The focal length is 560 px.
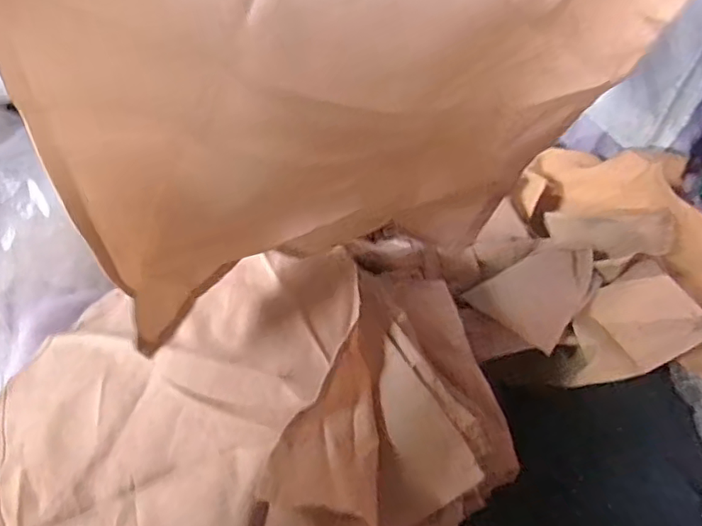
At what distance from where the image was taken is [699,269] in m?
0.588

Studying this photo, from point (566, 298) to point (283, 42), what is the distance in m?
0.441

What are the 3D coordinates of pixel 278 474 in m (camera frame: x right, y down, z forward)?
(-0.052, 0.141, 0.393)

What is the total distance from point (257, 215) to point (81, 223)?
0.122 meters

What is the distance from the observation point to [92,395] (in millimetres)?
431

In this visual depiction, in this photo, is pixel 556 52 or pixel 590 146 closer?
pixel 556 52

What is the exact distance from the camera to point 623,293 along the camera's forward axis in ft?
1.893

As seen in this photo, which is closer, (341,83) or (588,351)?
(341,83)

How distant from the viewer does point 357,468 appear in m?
0.405

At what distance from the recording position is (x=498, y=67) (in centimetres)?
30.6

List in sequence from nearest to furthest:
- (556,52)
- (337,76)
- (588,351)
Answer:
1. (337,76)
2. (556,52)
3. (588,351)

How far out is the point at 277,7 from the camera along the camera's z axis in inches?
9.17

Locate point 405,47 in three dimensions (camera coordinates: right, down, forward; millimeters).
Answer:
(24, -100, 256)

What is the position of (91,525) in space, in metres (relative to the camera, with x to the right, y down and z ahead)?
(-0.180, 0.180, 0.385)

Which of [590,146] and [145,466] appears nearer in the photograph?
[145,466]

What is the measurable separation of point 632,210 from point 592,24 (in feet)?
1.199

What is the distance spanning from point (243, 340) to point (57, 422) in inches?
6.11

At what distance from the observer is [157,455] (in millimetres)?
410

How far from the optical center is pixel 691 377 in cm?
56.1

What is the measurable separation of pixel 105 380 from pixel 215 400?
0.095 metres

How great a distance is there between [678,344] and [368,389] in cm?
29.1

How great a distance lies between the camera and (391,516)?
16.08 inches

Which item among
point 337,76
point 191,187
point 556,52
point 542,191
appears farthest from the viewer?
point 542,191
